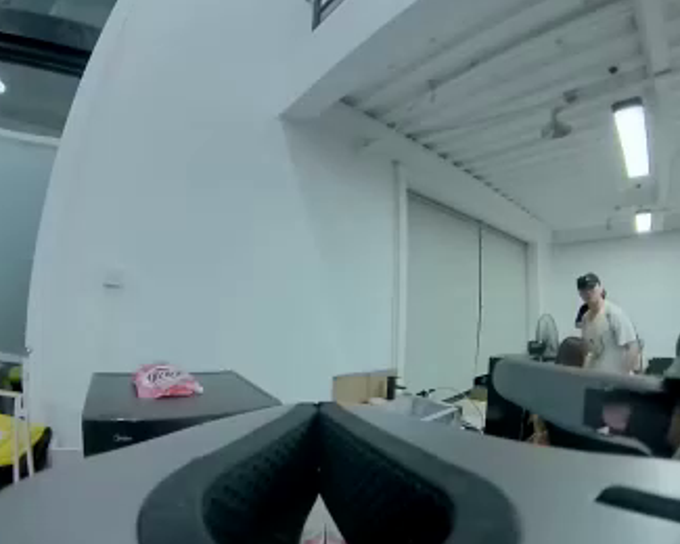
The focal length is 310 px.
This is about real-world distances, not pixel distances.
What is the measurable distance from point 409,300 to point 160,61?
257.7 cm

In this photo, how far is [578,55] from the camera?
1357 millimetres

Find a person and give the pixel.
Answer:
(603,331)

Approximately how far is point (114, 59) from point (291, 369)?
2028 millimetres

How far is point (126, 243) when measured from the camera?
4.287 ft

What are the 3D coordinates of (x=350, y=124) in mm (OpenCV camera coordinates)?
(85, -1059, 2125)

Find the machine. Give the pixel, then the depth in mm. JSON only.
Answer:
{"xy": [174, 409], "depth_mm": 804}

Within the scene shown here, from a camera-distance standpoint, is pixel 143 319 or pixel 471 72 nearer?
pixel 143 319

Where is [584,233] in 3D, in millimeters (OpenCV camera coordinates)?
(4088, -597, 4560)

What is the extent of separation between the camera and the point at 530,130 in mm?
2227

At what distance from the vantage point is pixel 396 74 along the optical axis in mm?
1786

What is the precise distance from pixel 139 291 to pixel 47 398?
66.7 centimetres

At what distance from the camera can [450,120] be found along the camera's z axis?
2.24m

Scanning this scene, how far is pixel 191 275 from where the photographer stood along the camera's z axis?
150.0 cm

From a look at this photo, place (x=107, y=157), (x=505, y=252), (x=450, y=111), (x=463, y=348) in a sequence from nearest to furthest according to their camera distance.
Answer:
1. (x=107, y=157)
2. (x=450, y=111)
3. (x=463, y=348)
4. (x=505, y=252)

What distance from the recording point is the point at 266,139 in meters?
1.80

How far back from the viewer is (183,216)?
148.2 cm

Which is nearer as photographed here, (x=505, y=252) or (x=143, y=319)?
(x=143, y=319)

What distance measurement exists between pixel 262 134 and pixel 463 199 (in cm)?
220.7
